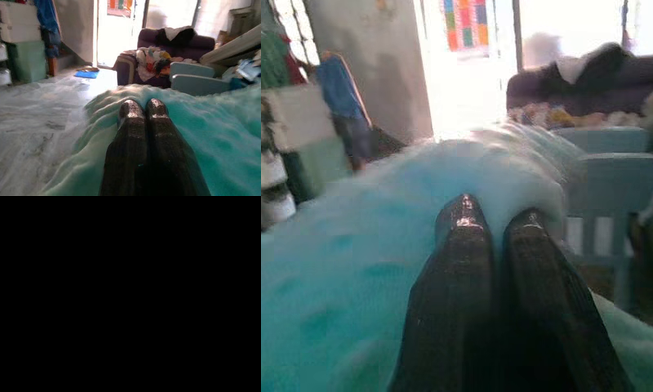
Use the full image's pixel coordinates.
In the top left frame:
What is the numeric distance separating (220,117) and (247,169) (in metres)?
0.050

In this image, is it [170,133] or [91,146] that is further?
[91,146]

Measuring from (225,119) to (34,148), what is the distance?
1.357 meters

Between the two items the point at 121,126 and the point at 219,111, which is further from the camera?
the point at 219,111

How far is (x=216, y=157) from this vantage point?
96 mm

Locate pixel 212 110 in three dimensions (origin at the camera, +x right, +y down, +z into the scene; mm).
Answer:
(71, 10, 148)

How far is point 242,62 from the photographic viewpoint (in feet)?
3.962

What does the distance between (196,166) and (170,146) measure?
0.48 inches

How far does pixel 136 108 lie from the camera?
8.8 centimetres

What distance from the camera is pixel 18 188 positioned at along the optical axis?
3.060 ft

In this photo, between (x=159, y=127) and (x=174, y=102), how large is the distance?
0.190 feet

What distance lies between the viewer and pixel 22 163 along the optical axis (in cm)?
106.5

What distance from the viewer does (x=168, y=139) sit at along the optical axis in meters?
0.062

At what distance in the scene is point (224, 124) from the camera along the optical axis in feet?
0.429

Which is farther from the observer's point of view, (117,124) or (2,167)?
(2,167)

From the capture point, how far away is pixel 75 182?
0.079m

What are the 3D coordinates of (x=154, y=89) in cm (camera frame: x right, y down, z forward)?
(1.6, -0.7, 12.4)
